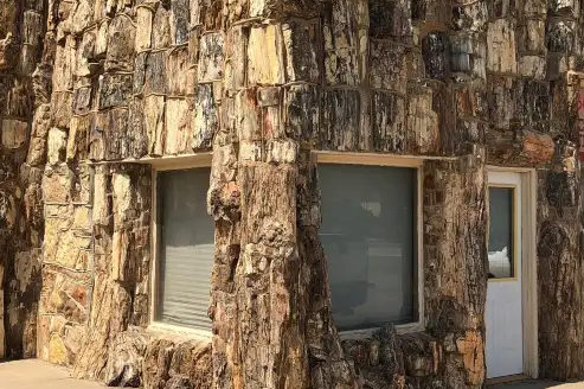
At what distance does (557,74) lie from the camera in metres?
9.19

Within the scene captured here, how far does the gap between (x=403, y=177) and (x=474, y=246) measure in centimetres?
95

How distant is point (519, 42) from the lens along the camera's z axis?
29.1 feet

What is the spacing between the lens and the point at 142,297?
8.59 m

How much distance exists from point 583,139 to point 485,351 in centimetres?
306

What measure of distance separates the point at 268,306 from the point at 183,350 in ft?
4.68

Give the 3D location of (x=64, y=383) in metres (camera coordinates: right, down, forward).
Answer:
(-2.35, 1.95, 8.71)

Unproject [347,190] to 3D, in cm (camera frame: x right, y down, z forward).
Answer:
(51, -4, 765)

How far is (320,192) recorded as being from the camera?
23.9 ft

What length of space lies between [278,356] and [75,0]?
5462 millimetres

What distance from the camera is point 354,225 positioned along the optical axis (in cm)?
769

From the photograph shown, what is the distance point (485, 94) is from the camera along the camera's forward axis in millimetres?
8356

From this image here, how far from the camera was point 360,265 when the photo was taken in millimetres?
7724

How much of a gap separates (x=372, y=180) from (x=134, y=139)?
2.49 meters

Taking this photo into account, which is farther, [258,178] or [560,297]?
[560,297]

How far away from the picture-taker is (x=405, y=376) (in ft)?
24.9

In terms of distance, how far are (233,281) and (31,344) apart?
415 centimetres

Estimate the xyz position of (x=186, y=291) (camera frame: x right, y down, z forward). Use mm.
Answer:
(-1046, 955, 8323)

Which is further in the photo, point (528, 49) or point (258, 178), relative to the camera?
point (528, 49)

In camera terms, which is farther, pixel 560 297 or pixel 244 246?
pixel 560 297

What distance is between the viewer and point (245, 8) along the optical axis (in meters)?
7.19
